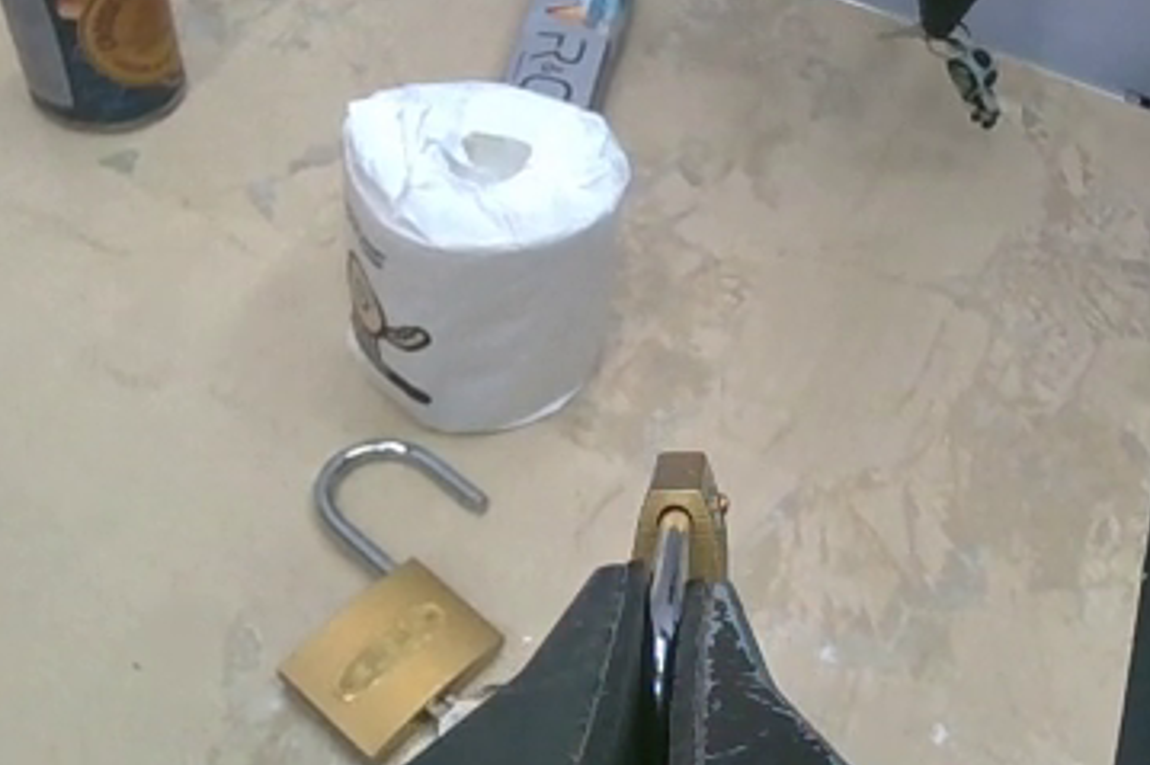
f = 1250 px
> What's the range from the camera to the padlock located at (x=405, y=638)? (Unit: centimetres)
46.0 cm
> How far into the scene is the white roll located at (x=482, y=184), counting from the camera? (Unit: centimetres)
47.6 cm
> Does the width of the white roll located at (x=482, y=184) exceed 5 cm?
yes
